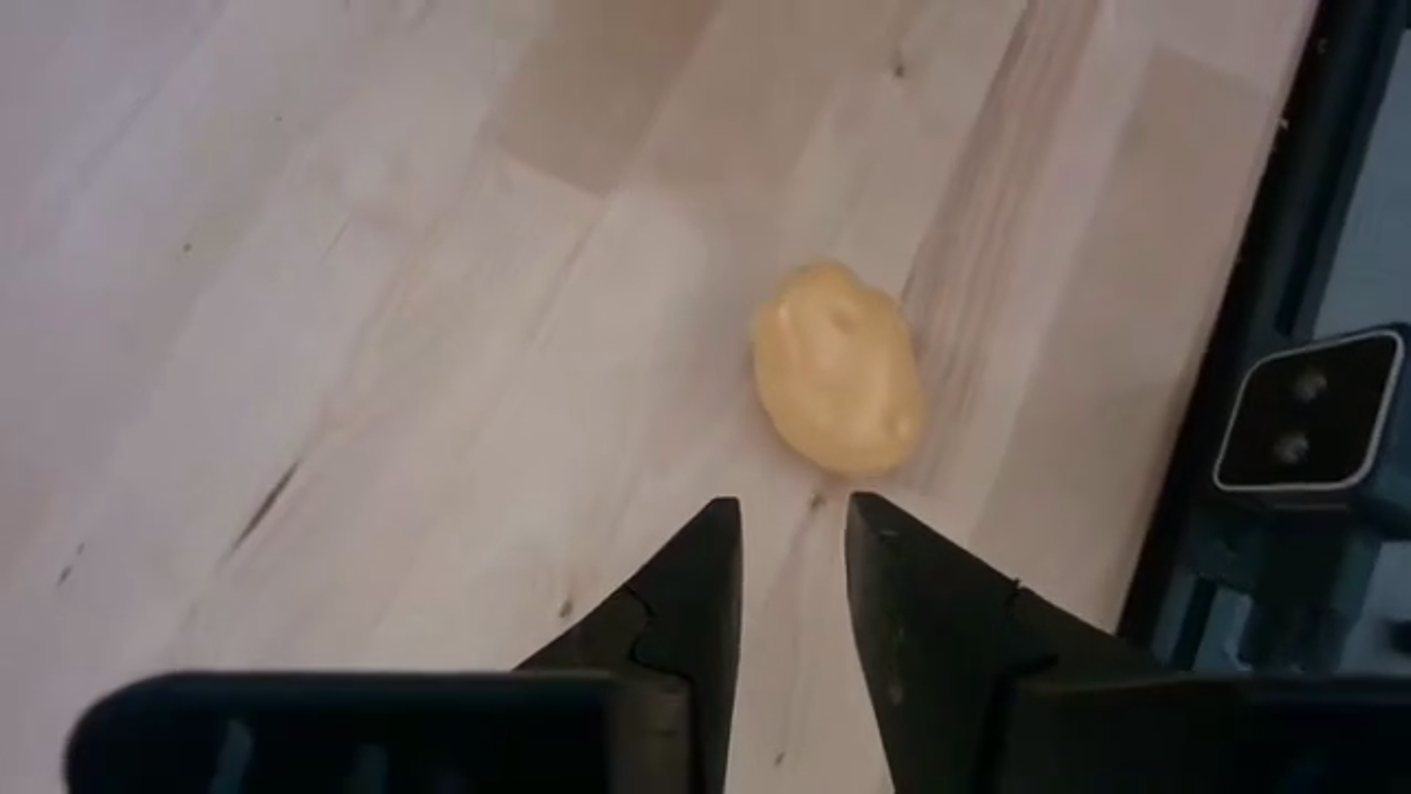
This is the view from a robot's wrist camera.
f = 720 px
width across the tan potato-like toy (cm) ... 4
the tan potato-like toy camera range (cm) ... 18
